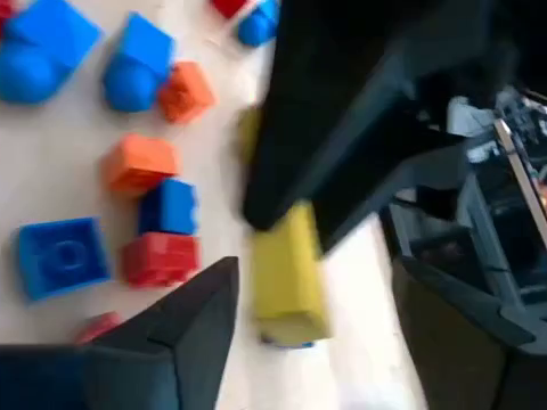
Q1. By what amount is point [124, 100] deeper than point [382, 89] (cm)? A rough figure will do. Digits only.
A1. 13

Q2. Please determine how far apart point [210, 370] and point [124, 100] are. I need it in cm. A rough figure will do. Digits only.
A2. 19

Q3. Can you tell how far point [351, 310] is from the camera (cm)? A rough figure will do. Digits only.
A3. 36

